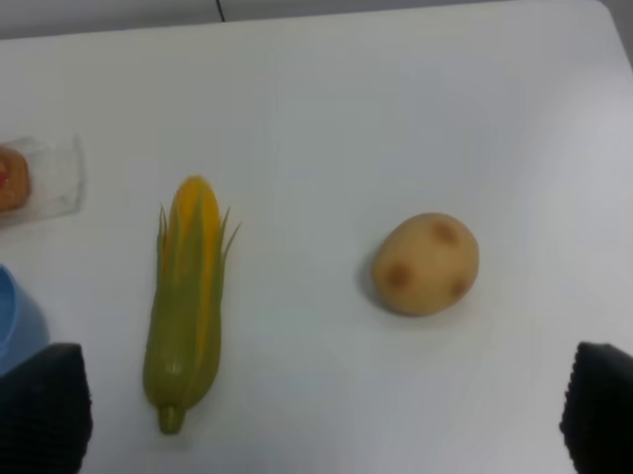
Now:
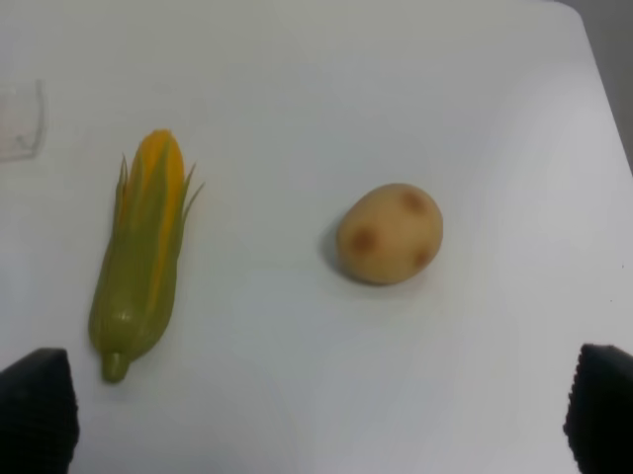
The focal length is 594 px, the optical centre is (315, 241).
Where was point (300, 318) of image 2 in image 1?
[342, 354]
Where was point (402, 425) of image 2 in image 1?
[452, 457]
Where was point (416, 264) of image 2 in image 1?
[454, 293]
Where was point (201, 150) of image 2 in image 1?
[234, 191]
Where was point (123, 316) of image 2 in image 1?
[173, 369]
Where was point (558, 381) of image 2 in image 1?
hidden
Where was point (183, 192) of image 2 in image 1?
[220, 238]
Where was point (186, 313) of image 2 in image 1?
[233, 357]
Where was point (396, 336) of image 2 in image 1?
[439, 366]
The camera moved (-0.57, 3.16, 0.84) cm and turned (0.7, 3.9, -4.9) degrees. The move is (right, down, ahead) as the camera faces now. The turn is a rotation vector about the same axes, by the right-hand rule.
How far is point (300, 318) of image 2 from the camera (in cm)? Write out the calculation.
In image 1: (342, 354)
Lens distortion: small
Corrected for the turn = (342, 354) rotated by (-0.7, -3.9, 4.9) degrees = (292, 362)
Shift in y = 362 − 318 = 44 px
Pixels from centre = 362 − 241 = 121 px
Depth = (focal length × move down − pixels from centre × move ahead) / shift = (594 × 3.16 − 121 × 0.84) / 44 = (1877.04 − 101.64) / 44 = 1775.4 / 44 = 40.4 cm
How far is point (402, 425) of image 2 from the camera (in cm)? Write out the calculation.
In image 1: (452, 457)
Lens distortion: small
Corrected for the turn = (452, 457) rotated by (-0.7, -3.9, 4.9) degrees = (392, 472)
Shift in y = 472 − 425 = 47 px
Pixels from centre = 472 − 241 = 231 px
Depth = (focal length × move down − pixels from centre × move ahead) / shift = (594 × 3.16 − 231 × 0.84) / 47 = (1877.04 − 194.04) / 47 = 1683 / 47 = 35.8 cm
